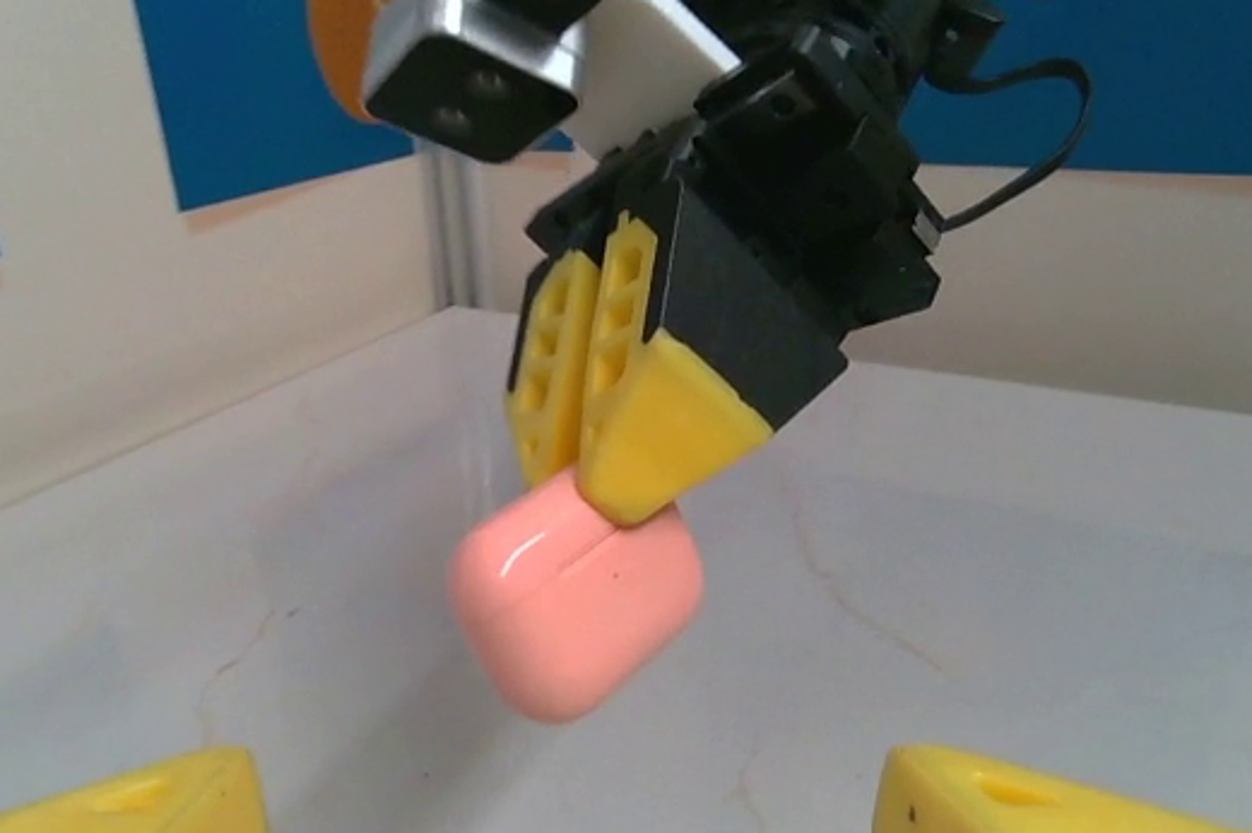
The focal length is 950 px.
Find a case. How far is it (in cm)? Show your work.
Pixel: (579, 603)
Endpoints: (521, 499), (635, 669)
Size in the image = √((635 - 521)² + (669 - 499)²) = 205 px
True size ≈ 4.2 cm
Distance from the camera = focal length × true size / size in the image = 950 × 4.2 / 205 = 19.5 cm
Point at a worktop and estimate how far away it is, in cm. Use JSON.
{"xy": [1036, 588], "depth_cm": 40.3}
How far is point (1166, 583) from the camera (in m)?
0.40
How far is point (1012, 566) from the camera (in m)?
0.42
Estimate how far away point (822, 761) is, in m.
0.32
